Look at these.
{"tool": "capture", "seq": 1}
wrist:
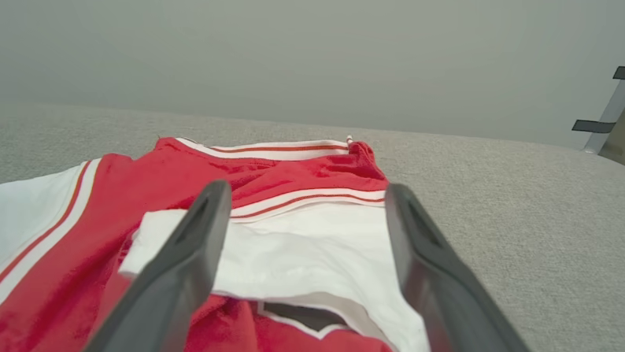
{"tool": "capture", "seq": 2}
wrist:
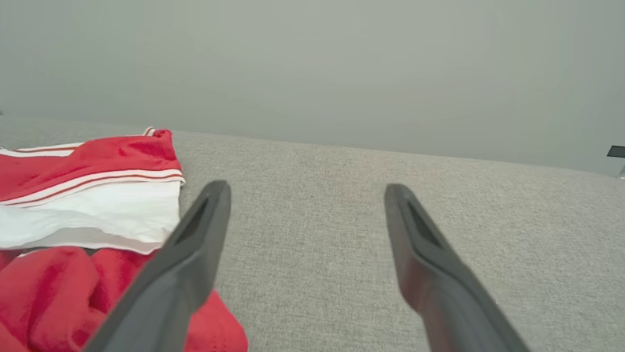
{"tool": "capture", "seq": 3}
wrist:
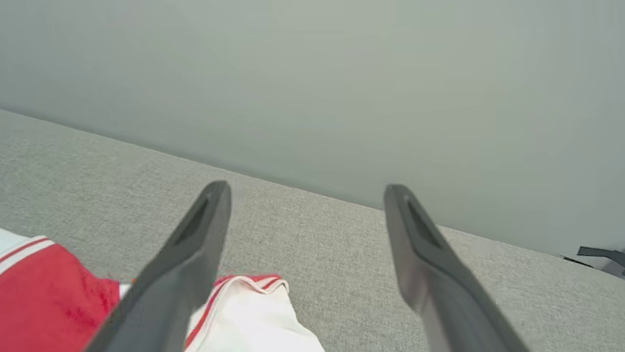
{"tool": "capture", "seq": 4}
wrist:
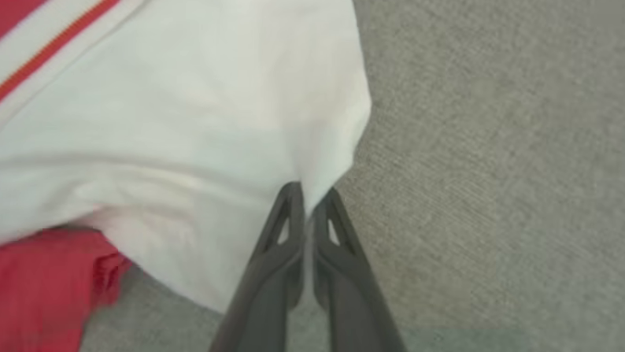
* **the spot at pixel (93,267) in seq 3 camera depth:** 24.4 cm
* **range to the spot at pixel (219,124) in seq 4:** 12.2 cm
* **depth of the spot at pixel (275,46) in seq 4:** 12.6 cm
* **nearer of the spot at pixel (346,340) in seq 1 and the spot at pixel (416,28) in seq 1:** the spot at pixel (346,340) in seq 1
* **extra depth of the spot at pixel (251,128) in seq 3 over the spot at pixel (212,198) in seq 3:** 47.1 cm
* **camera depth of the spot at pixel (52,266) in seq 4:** 11.9 cm
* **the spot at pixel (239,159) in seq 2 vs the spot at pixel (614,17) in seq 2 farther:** the spot at pixel (614,17) in seq 2
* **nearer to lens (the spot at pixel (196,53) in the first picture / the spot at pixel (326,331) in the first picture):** the spot at pixel (326,331) in the first picture
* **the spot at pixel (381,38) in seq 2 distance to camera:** 58.1 cm
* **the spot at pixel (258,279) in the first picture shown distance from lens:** 15.2 cm
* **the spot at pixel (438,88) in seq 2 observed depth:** 61.6 cm
